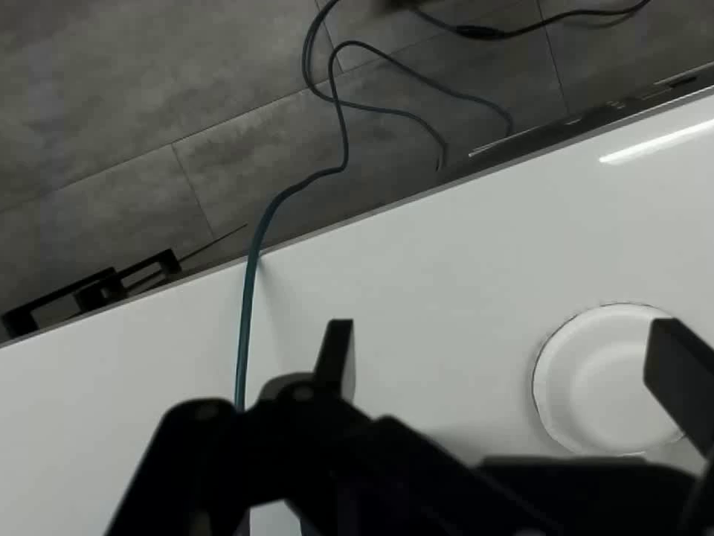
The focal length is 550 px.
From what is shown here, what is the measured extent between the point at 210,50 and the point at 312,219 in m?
0.458

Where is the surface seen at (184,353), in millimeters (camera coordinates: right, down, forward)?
(-165, 82, 541)

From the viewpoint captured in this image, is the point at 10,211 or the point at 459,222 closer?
the point at 459,222

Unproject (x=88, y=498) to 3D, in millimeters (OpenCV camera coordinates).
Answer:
(-287, 248, 611)

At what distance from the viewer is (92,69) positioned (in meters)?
1.377

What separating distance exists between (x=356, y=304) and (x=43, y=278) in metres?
1.361

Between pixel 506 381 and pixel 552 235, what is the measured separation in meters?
0.142

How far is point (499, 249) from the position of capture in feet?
1.514

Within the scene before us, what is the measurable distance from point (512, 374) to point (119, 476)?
0.424m

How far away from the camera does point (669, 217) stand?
429 mm

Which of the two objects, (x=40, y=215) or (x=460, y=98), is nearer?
(x=460, y=98)

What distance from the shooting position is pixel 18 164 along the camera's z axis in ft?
4.845

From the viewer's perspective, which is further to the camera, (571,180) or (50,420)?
(50,420)

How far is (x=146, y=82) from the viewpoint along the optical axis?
136.4 cm

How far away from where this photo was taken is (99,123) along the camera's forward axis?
1411mm

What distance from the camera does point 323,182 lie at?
1.377 metres

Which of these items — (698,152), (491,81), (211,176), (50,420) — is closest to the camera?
(698,152)

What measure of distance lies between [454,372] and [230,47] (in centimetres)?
108.6

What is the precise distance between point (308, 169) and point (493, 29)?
542mm

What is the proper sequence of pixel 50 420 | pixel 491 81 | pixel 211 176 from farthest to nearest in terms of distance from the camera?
pixel 211 176, pixel 491 81, pixel 50 420

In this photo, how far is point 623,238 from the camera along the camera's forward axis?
0.440 metres

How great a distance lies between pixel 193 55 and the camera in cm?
132.9

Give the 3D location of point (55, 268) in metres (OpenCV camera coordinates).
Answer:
(-0.811, 0.001, 1.547)
